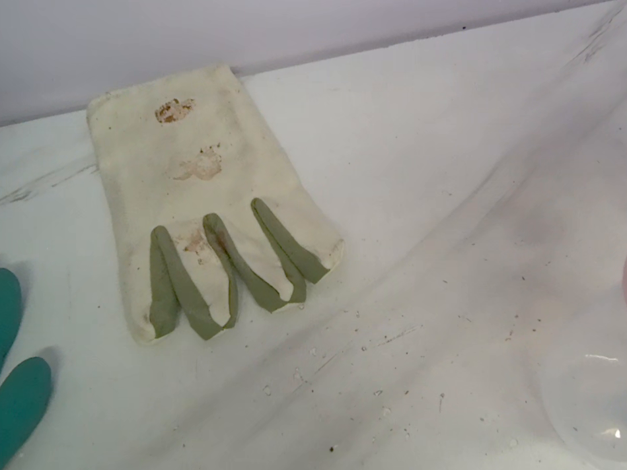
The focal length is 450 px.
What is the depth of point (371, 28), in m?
0.44
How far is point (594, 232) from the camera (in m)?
0.30
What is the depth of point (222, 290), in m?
0.28
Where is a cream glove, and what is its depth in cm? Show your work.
Location: (215, 212)
Edges: (113, 224), (299, 182)
Span in the image = √((299 − 113)² + (224 − 182)²) = 191 px
Physical span ≈ 13.9 cm
Depth = focal length × physical span ÷ span in the image = 450 × 13.9 ÷ 191 = 32.7 cm
